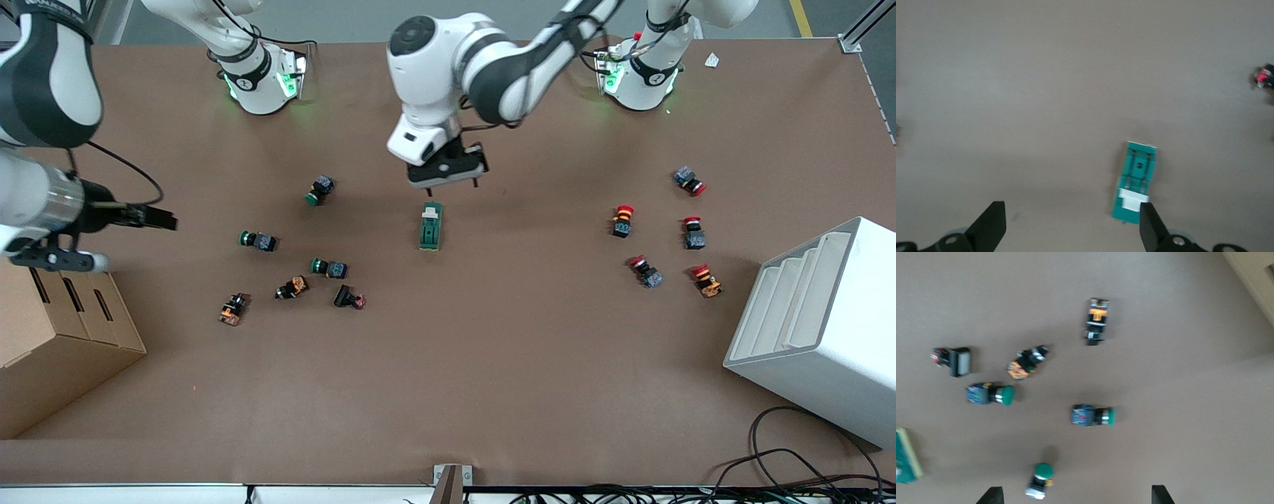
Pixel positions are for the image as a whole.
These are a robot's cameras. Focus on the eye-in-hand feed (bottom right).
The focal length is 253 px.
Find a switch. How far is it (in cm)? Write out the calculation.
Location: (899, 464)
Edges: (904, 428), (904, 483)
Span in pixels = 483 - 428 = 55 px
Actual span ≈ 12.0 cm
Depth = focal length × actual span / span in pixels = 253 × 12.0 / 55 = 55.2 cm
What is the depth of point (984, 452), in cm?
54.1
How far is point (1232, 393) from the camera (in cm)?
47.3
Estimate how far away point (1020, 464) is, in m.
0.55
